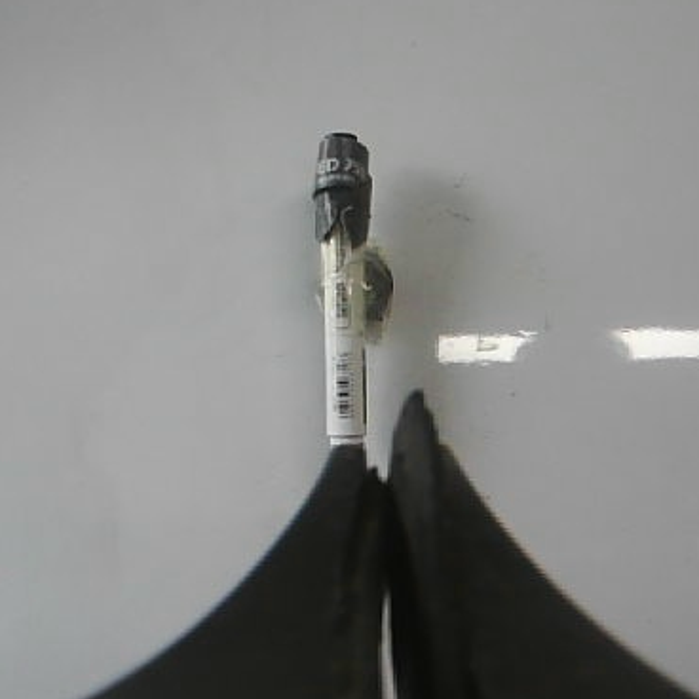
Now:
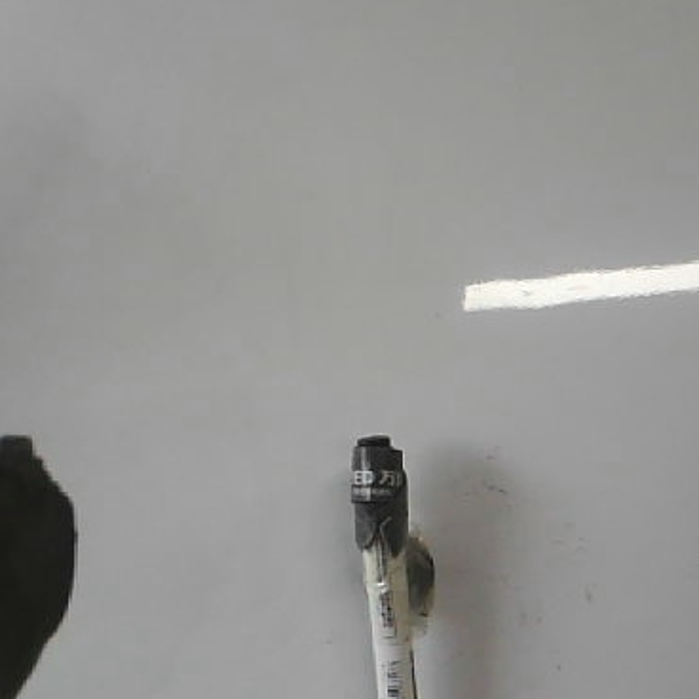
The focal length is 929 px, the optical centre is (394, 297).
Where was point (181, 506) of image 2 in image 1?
[139, 210]
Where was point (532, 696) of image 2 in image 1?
[483, 421]
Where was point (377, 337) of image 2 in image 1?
[352, 61]
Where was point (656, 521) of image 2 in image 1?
[619, 257]
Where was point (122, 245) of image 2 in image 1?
out of view
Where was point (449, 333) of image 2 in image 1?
[424, 63]
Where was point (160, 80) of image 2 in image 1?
out of view
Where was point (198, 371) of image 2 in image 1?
[168, 81]
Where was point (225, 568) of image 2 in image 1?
[178, 275]
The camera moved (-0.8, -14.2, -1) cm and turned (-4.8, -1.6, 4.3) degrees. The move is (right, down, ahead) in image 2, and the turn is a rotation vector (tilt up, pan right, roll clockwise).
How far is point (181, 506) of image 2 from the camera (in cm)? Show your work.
Same point in image 1: (139, 210)
Lens distortion: small
Corrected for the turn = (139, 210) rotated by (4.8, 1.6, -4.3) degrees = (155, 150)
Shift in y = 150 - 506 = -356 px
Pixels from centre = 150 - 297 = -147 px
Depth = (focal length * move down - pixels from centre * move ahead) / shift = (929 * (-14.2) - (-147) * (-1)) / (-356) = (-13191.8 - 147) / (-356) = -13338.8 / (-356) = 37.5 cm
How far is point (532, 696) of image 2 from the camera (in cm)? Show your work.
Same point in image 1: (483, 421)
Lens distortion: small
Corrected for the turn = (483, 421) rotated by (4.8, 1.6, -4.3) degrees = (515, 335)
Shift in y = 335 - 696 = -361 px
Pixels from centre = 335 - 297 = 38 px
Depth = (focal length * move down - pixels from centre * move ahead) / shift = (929 * (-14.2) - 38 * (-1)) / (-361) = (-13191.8 - (-38)) / (-361) = -13153.8 / (-361) = 36.4 cm
